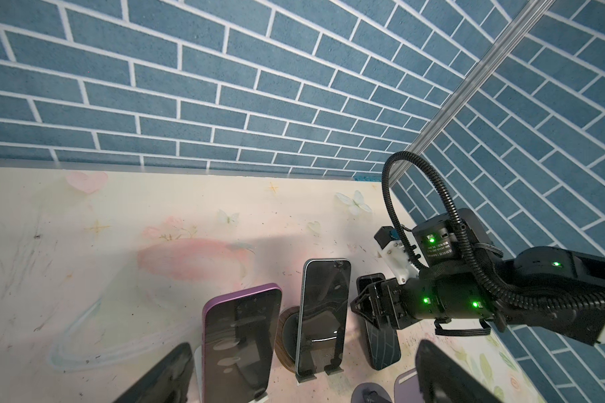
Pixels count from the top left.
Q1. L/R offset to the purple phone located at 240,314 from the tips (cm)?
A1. 5.5 to the left

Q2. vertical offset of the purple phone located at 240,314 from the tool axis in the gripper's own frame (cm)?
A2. 7.1 down

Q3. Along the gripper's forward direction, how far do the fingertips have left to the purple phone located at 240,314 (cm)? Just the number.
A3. 7.7

